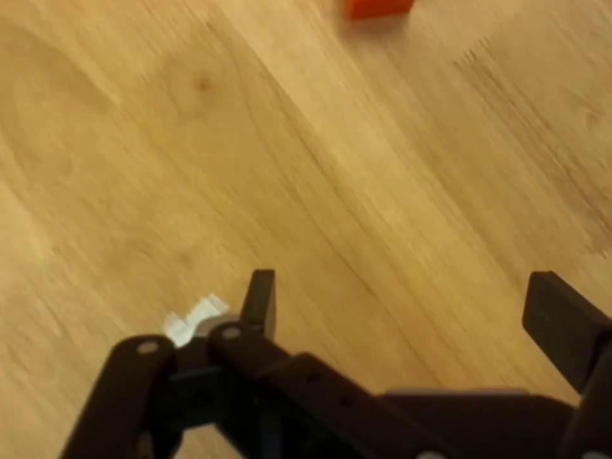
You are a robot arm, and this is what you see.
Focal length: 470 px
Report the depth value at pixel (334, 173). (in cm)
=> 26 cm
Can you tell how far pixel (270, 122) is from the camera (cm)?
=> 25 cm
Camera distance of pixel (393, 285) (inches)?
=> 10 in
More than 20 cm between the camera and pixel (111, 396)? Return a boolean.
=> false
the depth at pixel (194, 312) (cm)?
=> 27 cm
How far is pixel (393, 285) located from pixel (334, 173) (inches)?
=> 3 in
